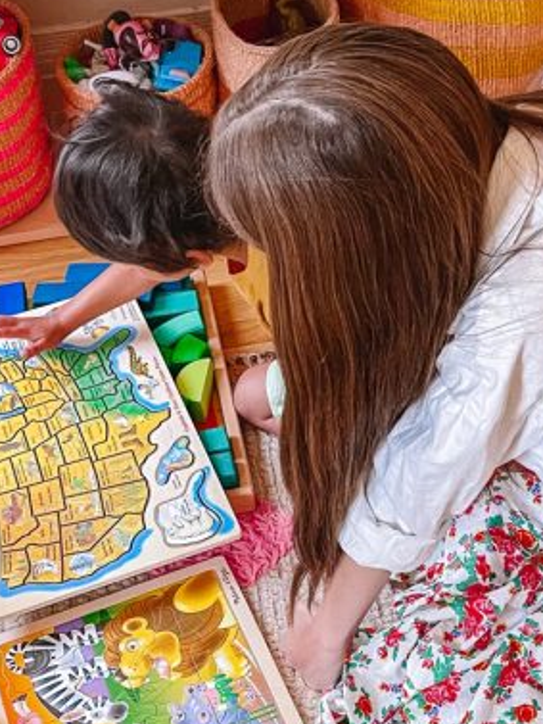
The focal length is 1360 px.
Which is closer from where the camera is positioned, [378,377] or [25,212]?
[378,377]

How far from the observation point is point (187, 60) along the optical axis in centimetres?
179

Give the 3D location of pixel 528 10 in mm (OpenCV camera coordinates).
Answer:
(311, -421, 1671)

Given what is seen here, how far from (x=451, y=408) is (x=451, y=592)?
33cm

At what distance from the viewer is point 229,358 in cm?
161

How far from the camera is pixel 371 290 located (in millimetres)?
878

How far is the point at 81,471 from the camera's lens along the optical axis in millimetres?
1412

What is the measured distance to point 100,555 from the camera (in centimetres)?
134

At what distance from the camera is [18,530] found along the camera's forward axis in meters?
1.37

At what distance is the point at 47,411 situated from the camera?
1.47 meters

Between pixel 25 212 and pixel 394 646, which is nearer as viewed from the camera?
pixel 394 646

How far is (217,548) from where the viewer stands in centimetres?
137

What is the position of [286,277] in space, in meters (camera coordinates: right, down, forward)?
(0.01, -0.05, 0.88)

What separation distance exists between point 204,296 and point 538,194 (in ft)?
2.49

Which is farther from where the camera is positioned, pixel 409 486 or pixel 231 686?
pixel 231 686

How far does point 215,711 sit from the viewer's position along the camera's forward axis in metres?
1.26

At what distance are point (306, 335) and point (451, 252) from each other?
0.36ft

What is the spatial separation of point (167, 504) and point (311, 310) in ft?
1.79

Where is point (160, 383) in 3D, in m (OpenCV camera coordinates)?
(-0.12, 0.02, 1.49)

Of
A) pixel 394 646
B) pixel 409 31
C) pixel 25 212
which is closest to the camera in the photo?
pixel 409 31

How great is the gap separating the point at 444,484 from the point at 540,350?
0.40 feet

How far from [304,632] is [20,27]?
2.94 ft

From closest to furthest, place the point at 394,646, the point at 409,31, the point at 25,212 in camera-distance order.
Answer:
the point at 409,31 → the point at 394,646 → the point at 25,212
